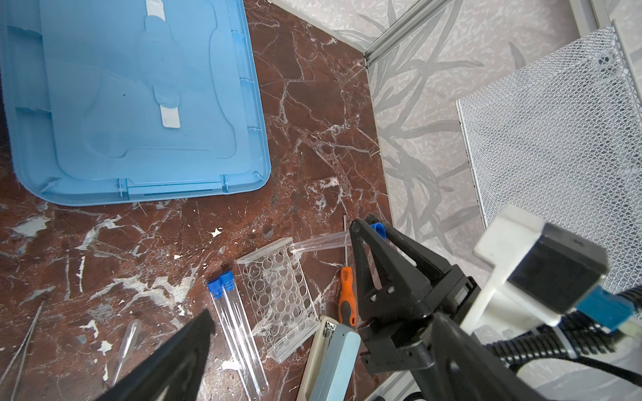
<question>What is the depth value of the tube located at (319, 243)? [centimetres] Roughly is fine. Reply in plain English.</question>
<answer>The depth is 40 cm.</answer>
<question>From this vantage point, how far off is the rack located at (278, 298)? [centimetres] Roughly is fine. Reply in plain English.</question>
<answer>The camera is 33 cm from the rack located at (278, 298).</answer>
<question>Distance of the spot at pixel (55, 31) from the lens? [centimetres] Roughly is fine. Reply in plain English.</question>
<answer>About 23 cm from the camera.</answer>
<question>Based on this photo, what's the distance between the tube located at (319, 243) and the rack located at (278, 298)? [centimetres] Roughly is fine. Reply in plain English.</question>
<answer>The distance is about 11 cm.</answer>
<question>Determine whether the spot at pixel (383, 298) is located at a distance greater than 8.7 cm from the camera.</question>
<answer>yes</answer>
